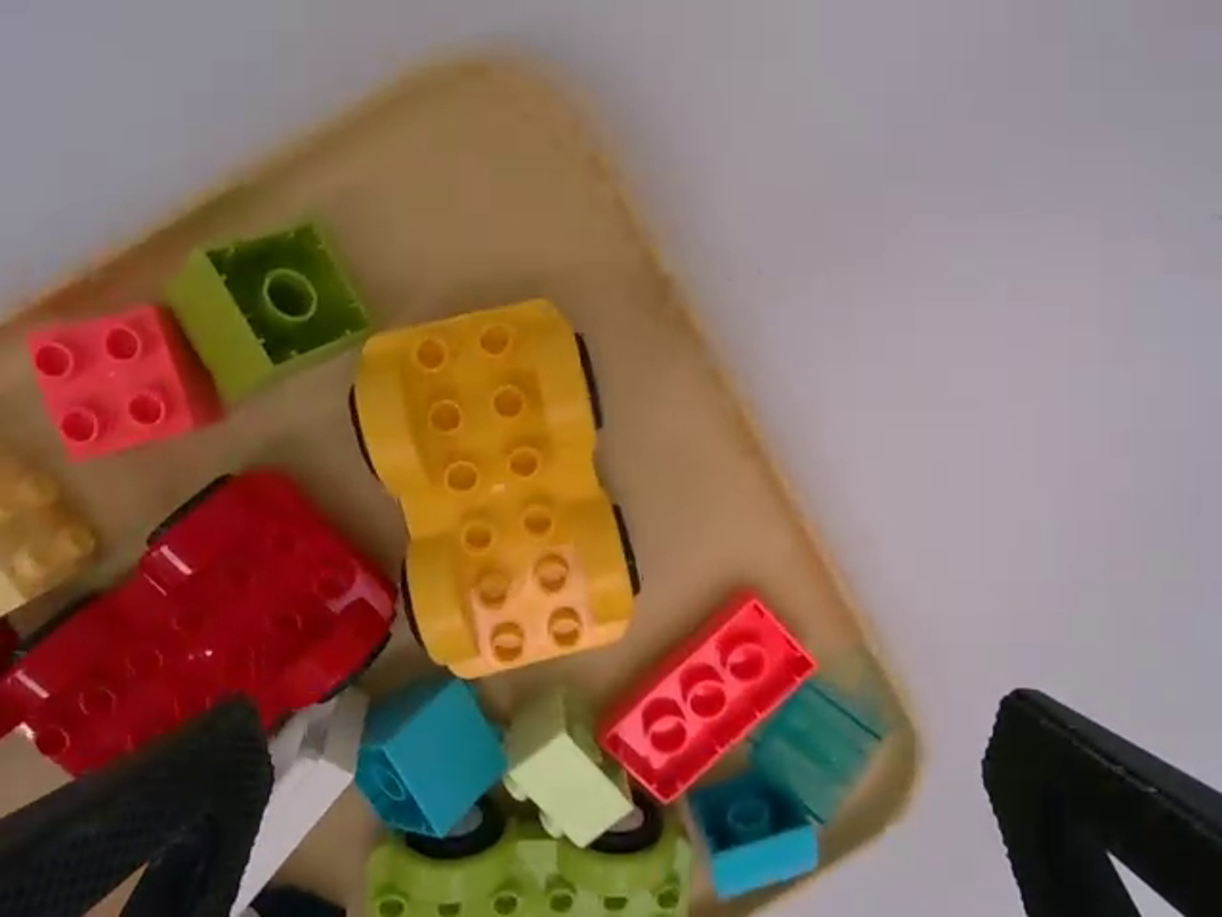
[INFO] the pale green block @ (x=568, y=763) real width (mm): 25
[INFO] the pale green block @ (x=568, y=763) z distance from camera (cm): 20.5
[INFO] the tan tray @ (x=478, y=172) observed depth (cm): 20.2
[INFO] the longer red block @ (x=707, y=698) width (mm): 34
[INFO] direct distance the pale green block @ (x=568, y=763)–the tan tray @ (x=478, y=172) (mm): 163
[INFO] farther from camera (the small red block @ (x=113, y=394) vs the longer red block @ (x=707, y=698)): longer red block
